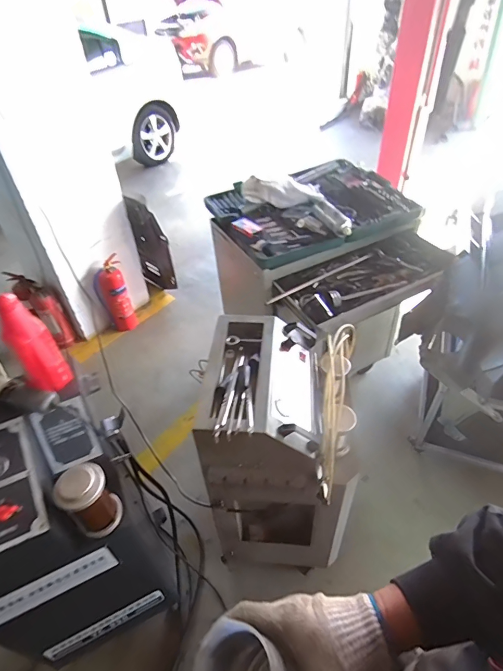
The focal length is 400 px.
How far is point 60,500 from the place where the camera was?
0.838m

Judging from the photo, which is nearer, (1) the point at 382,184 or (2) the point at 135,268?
(1) the point at 382,184

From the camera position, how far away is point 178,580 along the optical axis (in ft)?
4.816

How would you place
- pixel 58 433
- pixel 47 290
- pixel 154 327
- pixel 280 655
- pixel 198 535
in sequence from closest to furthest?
pixel 280 655
pixel 58 433
pixel 198 535
pixel 47 290
pixel 154 327

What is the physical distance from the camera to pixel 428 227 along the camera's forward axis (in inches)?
71.29

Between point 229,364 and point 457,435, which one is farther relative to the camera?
point 457,435

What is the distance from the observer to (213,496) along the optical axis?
114.5 centimetres

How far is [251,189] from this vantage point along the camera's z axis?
1561 millimetres

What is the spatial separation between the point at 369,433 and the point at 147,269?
1.811m

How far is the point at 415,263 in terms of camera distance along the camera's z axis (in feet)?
4.972

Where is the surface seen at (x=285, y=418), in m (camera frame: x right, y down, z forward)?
(0.081, 0.197, 0.956)

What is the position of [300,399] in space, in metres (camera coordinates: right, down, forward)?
(0.127, 0.166, 1.033)

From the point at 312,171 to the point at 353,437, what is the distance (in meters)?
1.216

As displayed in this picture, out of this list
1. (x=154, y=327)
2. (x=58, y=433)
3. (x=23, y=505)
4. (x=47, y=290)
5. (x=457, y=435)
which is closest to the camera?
(x=23, y=505)

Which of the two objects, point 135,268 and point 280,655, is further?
point 135,268

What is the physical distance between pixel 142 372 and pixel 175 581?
1157mm

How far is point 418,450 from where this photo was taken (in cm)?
184.1

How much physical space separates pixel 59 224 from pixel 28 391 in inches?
60.05

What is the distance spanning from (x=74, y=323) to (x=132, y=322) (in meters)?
0.364

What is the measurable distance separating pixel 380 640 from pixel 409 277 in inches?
48.20

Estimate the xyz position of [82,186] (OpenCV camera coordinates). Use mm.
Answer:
(-905, -799, 2148)

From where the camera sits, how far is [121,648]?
1384 mm

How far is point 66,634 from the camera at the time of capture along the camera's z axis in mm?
1221
